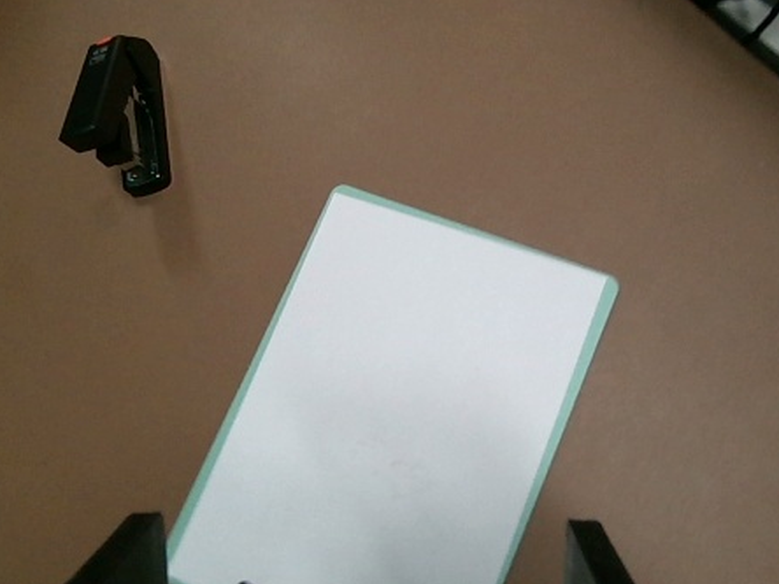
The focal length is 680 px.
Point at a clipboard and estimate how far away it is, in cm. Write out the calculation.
Position in the image: (360, 507)
Endpoints: (239, 391), (533, 507)
Size in pixels = sqrt((533 - 239)^2 + (507 - 391)^2) = 316 px
Real size ≈ 22.1 cm
Distance = focal length * real size / size in pixels = 680 * 22.1 / 316 = 47.6 cm
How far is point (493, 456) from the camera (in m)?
0.438
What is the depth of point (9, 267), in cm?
57.3
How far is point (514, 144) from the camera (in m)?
0.494
